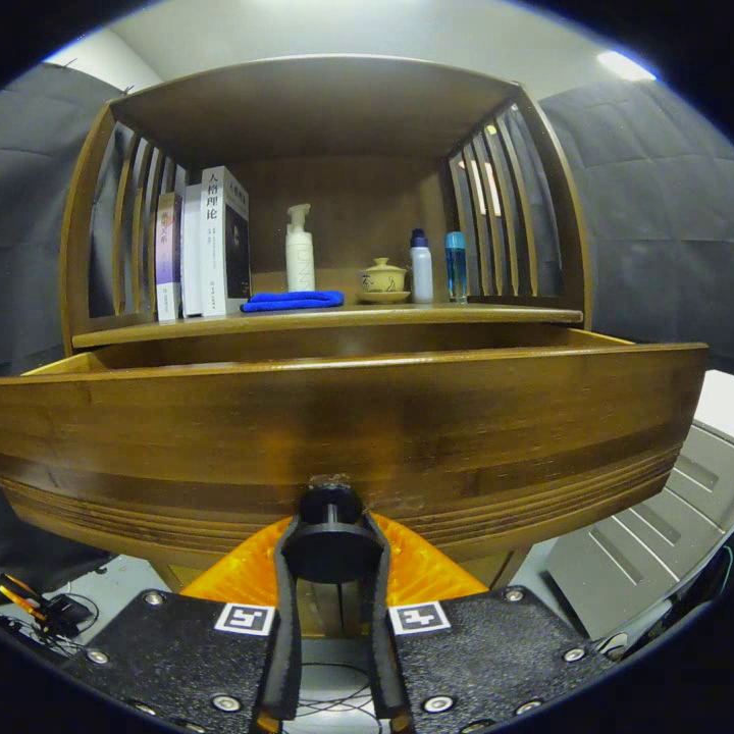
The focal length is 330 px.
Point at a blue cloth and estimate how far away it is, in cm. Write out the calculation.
Pixel: (306, 299)
Opposite edges: (243, 303), (343, 296)
Size in the image = sqrt((343 - 243)^2 + (303 - 296)^2) = 100 px
True size: about 14.1 cm
Distance from the camera = focal length * true size / size in the image = 330 * 14.1 / 100 = 46.5 cm
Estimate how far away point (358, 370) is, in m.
0.125
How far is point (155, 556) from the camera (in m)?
0.155
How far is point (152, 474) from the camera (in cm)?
14.1
